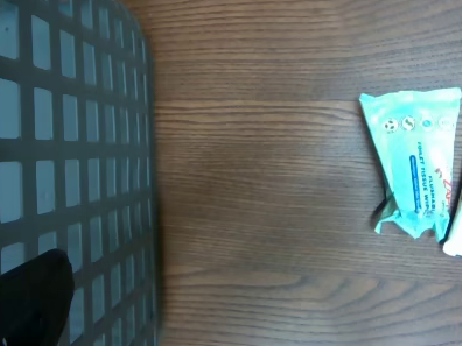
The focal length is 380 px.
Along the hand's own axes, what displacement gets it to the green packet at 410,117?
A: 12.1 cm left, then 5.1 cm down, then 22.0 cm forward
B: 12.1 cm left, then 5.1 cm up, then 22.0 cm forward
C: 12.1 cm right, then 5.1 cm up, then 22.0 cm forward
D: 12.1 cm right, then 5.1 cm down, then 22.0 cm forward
D
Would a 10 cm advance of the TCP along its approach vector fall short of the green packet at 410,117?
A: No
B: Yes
B
